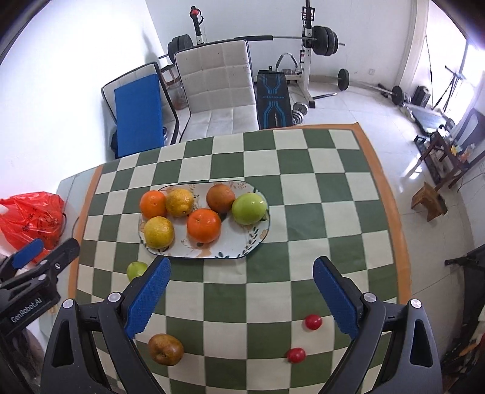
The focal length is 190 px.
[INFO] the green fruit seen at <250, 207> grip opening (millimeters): 60
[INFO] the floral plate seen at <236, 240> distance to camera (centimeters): 34.0
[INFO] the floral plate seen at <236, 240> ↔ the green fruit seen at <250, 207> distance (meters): 0.069
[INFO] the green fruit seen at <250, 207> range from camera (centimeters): 31.7
